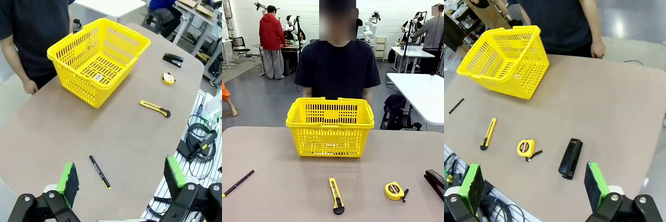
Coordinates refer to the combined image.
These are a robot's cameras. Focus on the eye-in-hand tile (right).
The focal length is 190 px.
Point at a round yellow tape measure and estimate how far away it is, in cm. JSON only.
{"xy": [526, 149], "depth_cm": 63.3}
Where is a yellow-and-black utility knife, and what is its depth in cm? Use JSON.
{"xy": [488, 133], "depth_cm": 76.7}
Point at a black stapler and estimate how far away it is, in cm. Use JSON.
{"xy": [570, 157], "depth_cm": 51.8}
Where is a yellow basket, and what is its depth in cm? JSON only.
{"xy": [504, 59], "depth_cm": 94.6}
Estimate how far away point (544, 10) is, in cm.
78.9
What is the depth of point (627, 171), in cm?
45.8
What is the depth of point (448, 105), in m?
1.057
